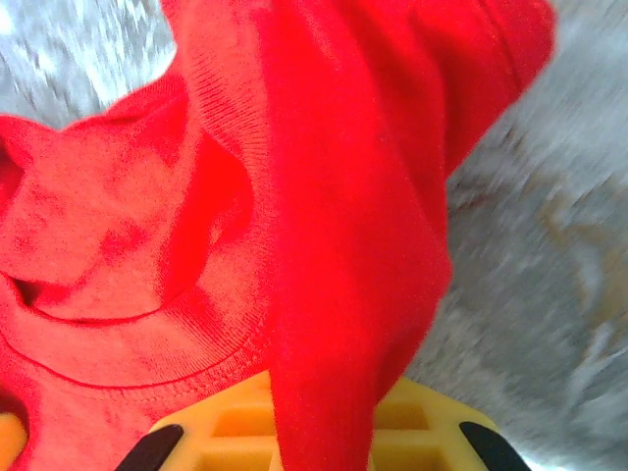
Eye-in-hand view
Query: I need the actual distance from the spot at pixel (407,40) to the red t-shirt at pixel (324,196), not the on-screen one.
Result: 4.3 cm
Query: I need the actual distance from the spot at pixel (425,389) to the spot at pixel (466,91), not the on-screen one.
Result: 6.3 cm
Query: I need the actual distance from the spot at pixel (76,78) to the spot at pixel (112,67), not the on-screen one.
Result: 2.8 cm
Query: I need the actual distance from the spot at pixel (118,29) to the spot at pixel (388,272), not the on-screen one.
Result: 15.4 cm
Query: At what distance from the camera does the spot at pixel (118,29) appear?
Result: 15.3 cm
Query: Which is the more distant of the red t-shirt at pixel (324,196) and the spot at pixel (112,67)?
Result: The spot at pixel (112,67)
Query: Is the spot at pixel (76,78) nearer the camera than the spot at pixel (425,389), or is it the reverse?
Result: The spot at pixel (425,389)
